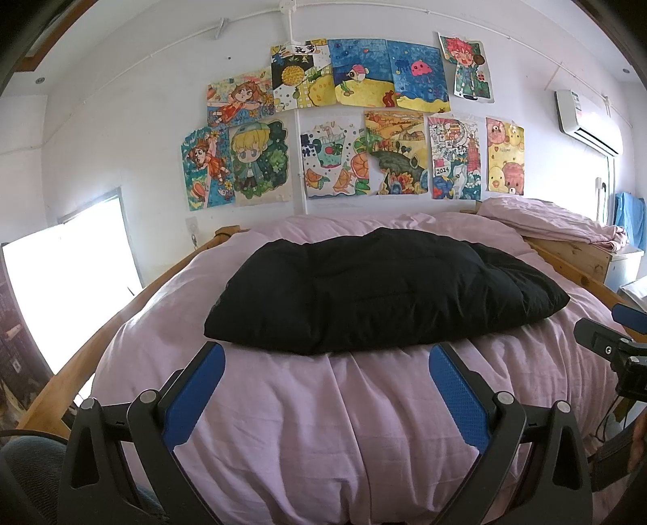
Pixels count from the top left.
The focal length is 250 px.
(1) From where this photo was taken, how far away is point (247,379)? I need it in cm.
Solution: 23
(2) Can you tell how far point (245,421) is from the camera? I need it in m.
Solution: 0.19
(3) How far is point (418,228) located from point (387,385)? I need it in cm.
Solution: 71
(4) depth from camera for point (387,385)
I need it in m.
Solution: 0.24
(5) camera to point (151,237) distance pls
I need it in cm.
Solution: 106
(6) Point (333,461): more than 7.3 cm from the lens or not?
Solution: yes
